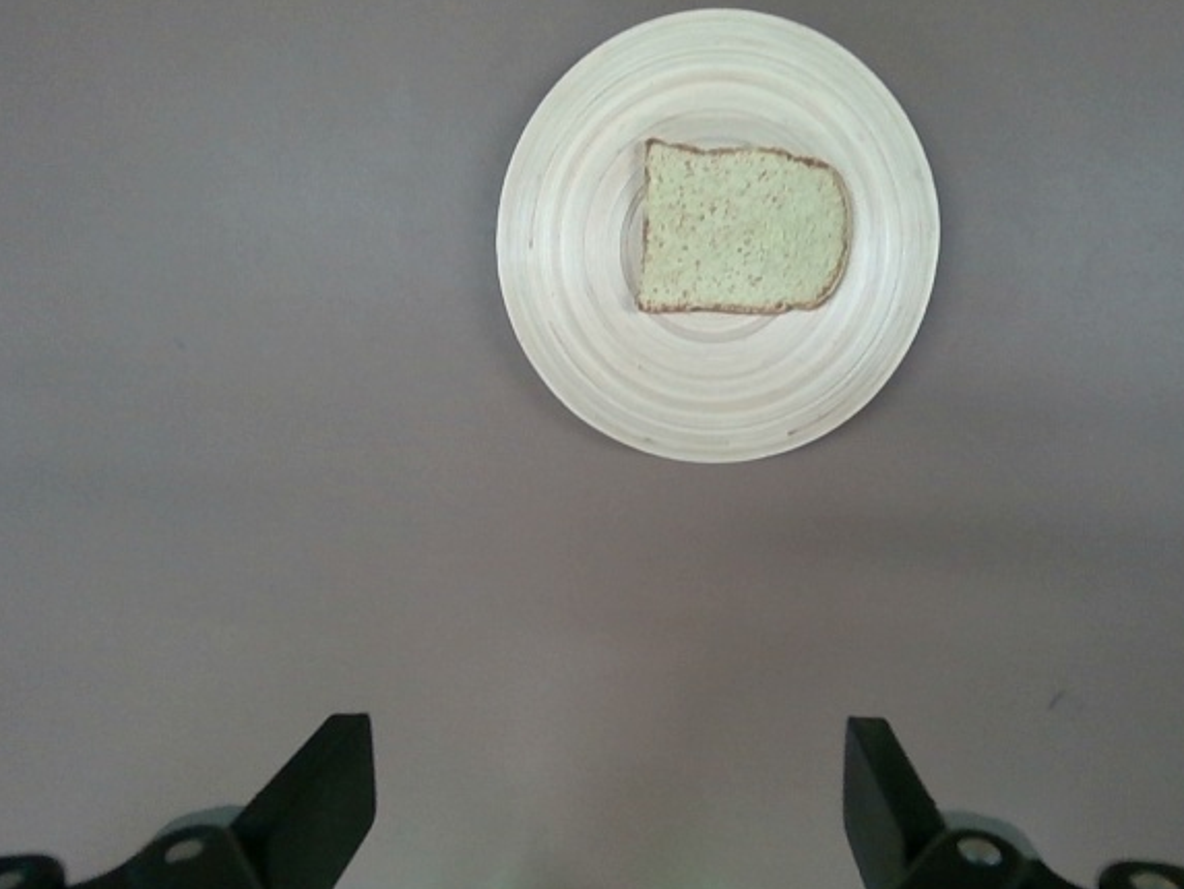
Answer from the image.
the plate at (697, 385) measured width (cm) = 30
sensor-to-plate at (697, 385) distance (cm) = 59
